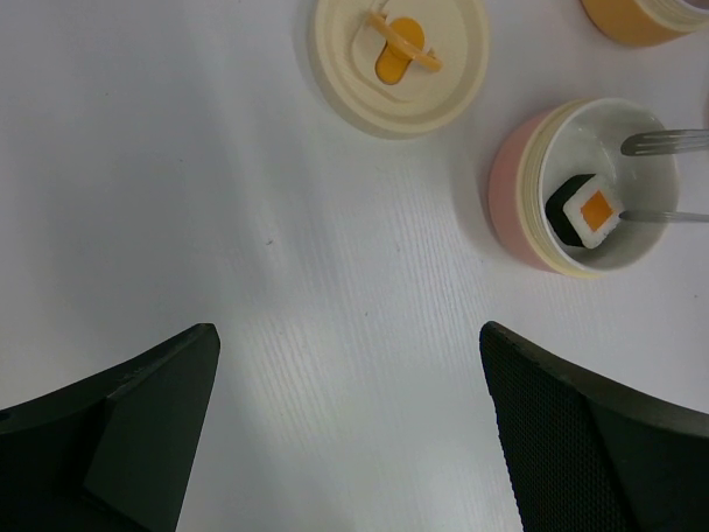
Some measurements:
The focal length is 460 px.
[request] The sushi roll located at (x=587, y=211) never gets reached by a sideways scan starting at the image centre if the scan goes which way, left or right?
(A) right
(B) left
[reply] B
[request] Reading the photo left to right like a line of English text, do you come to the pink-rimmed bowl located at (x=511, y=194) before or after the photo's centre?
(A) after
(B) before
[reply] A
